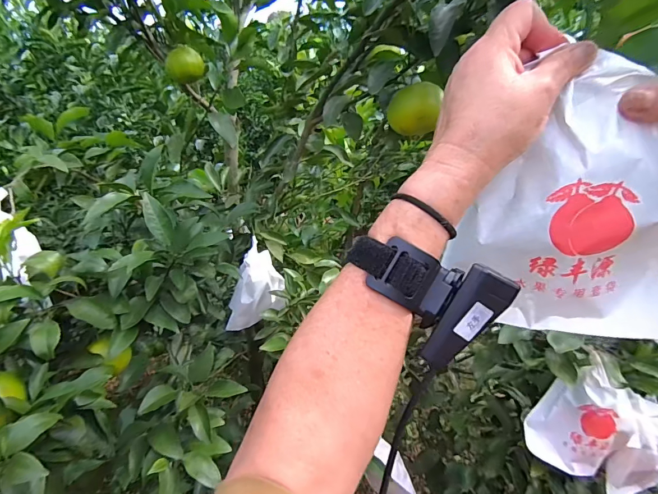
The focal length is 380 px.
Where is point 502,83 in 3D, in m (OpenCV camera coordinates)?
(0.099, -0.094, 0.228)

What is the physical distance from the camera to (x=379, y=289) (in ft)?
0.76

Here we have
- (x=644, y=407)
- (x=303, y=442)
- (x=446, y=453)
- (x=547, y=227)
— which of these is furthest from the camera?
(x=446, y=453)

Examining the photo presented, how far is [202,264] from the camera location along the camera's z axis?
1.798 feet

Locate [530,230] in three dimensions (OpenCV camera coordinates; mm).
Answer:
(131, -11, 263)

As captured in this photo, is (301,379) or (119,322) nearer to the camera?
(301,379)

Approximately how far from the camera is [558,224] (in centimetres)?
25.5

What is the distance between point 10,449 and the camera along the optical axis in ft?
0.97

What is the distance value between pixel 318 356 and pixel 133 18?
685 mm

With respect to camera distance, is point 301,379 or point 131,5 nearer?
point 301,379

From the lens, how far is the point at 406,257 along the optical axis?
22.9cm

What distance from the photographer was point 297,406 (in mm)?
218

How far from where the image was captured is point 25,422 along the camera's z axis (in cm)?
31.2

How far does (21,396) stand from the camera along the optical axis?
14.45 inches

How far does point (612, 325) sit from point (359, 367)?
18.6cm

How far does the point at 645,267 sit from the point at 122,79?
151.4 cm

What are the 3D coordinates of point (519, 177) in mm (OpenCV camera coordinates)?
(129, -48, 273)

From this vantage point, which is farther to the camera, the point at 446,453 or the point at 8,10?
the point at 8,10

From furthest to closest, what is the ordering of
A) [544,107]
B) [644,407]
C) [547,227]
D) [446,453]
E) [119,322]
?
[446,453], [644,407], [119,322], [547,227], [544,107]

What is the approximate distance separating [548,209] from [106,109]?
1423 mm

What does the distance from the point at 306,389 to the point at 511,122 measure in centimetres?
19.4

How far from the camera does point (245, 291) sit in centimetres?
67.8

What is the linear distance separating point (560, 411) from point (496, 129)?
0.52 m
